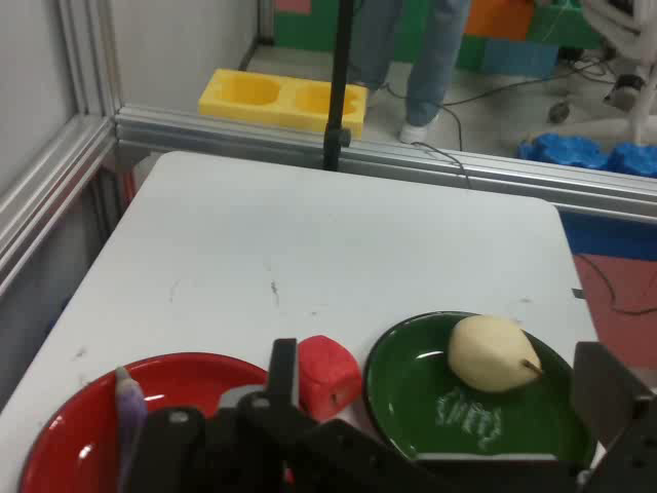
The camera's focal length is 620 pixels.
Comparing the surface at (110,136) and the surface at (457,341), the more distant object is the surface at (110,136).
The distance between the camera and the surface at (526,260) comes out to 74.3 centimetres.
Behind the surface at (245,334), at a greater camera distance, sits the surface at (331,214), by 15.9 centimetres.
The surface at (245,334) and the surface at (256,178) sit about 27.2 centimetres from each other.
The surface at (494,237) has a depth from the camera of 76.9 centimetres.
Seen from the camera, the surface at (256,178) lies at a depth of 82.0 centimetres.
